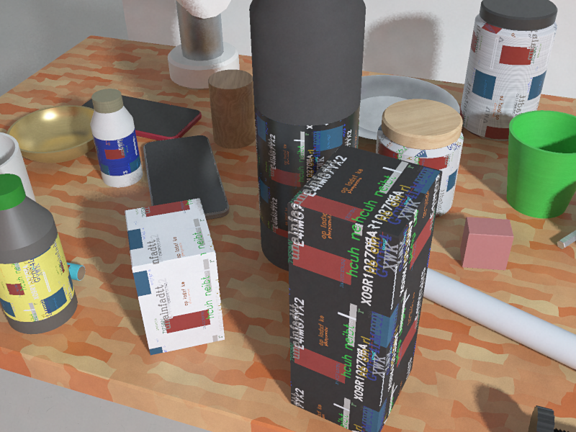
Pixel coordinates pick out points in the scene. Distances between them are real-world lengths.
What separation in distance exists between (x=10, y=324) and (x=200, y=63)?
0.461 meters

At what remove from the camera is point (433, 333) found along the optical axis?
542mm

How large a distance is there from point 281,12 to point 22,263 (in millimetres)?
271

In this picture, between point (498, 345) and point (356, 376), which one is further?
point (498, 345)

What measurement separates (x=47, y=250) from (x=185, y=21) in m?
0.454

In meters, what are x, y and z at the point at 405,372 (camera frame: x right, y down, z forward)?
(0.088, 0.117, 0.490)

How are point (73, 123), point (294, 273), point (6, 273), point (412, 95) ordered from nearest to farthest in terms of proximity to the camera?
point (294, 273) → point (6, 273) → point (73, 123) → point (412, 95)

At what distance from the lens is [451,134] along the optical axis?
1.980 ft

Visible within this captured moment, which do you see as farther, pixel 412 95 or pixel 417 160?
pixel 412 95

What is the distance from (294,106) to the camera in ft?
1.634

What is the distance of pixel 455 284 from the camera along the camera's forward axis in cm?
55.1

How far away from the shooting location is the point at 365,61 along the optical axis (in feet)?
3.494

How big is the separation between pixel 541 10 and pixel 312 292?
47.7 cm

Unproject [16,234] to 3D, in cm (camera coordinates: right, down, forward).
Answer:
(-20.4, 1.4, 49.2)

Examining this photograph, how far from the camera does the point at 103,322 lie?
556mm

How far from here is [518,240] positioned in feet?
2.084

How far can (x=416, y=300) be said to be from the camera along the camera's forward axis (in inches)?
17.52
